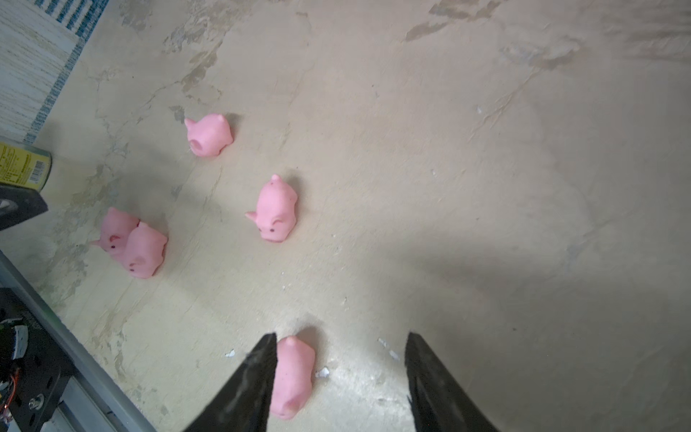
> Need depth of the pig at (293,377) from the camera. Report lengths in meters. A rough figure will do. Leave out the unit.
0.15
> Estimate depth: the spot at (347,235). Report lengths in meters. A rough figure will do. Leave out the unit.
0.19
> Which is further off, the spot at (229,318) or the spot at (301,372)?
spot at (229,318)
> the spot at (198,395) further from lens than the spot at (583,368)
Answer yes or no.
Yes
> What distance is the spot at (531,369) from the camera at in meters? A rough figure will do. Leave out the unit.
0.13
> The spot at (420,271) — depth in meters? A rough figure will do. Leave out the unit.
0.16
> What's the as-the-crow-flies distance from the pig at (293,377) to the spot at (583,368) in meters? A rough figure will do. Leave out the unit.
0.16
